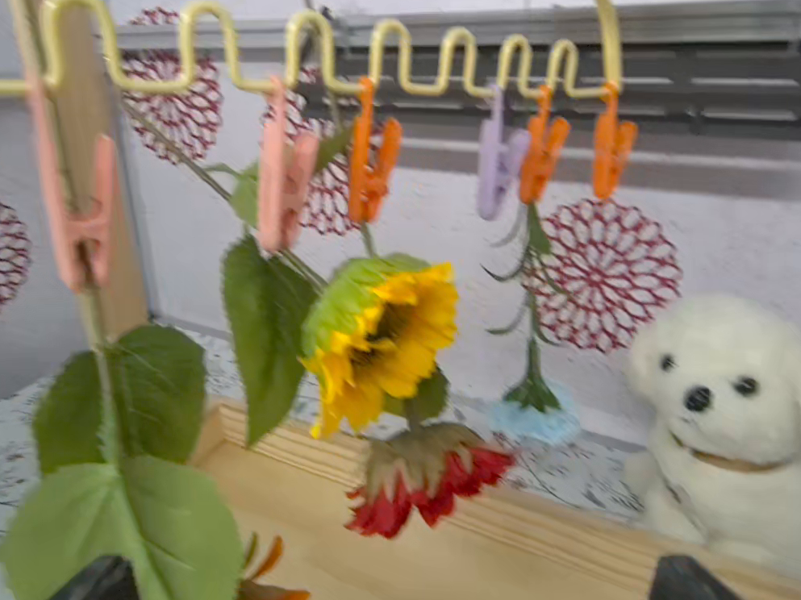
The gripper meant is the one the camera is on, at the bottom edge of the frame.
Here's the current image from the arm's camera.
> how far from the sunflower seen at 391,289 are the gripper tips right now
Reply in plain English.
It's 147 mm.
